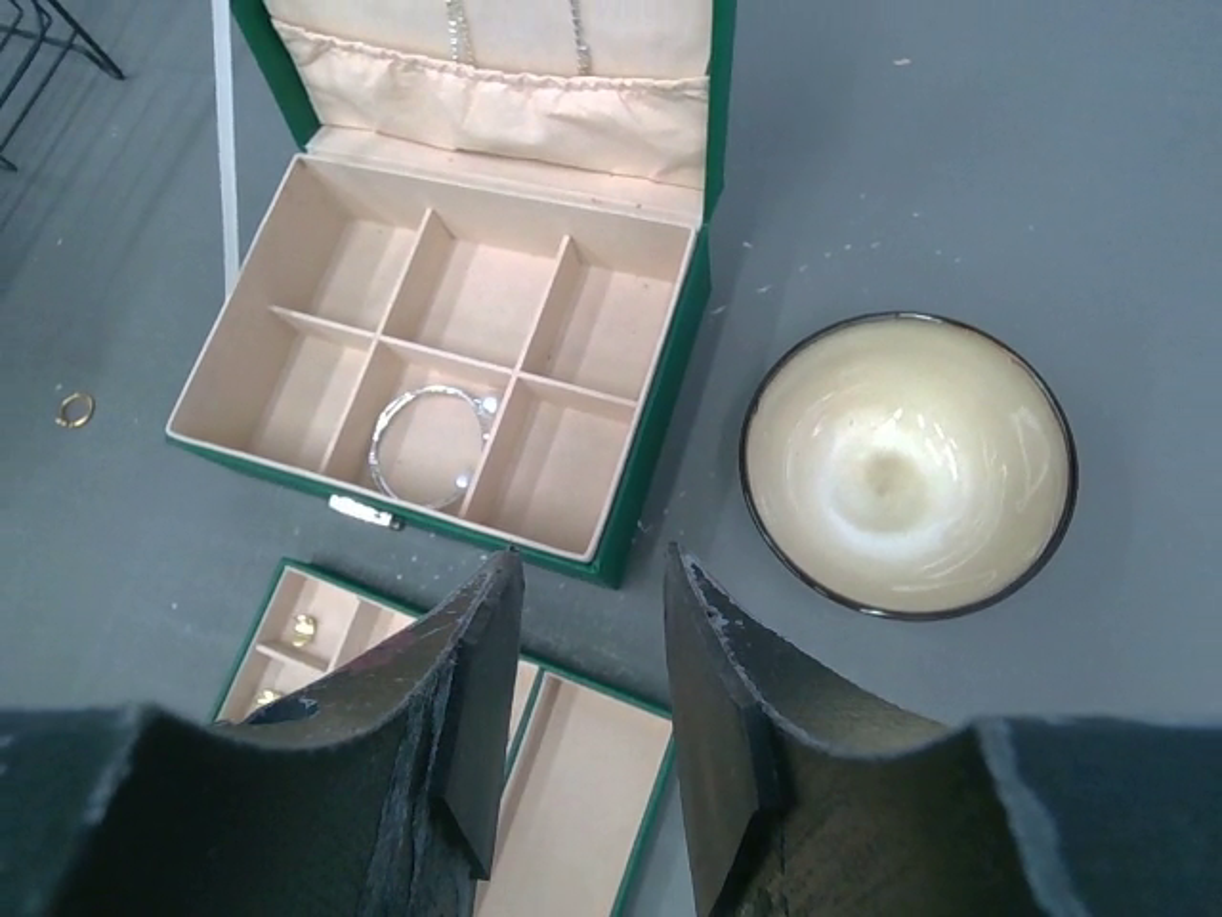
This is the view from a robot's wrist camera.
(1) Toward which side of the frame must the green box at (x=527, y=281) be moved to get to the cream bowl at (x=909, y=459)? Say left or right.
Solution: right
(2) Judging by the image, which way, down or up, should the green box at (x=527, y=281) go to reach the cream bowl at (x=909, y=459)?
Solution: down
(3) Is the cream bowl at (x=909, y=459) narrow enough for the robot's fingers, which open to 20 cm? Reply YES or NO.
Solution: YES
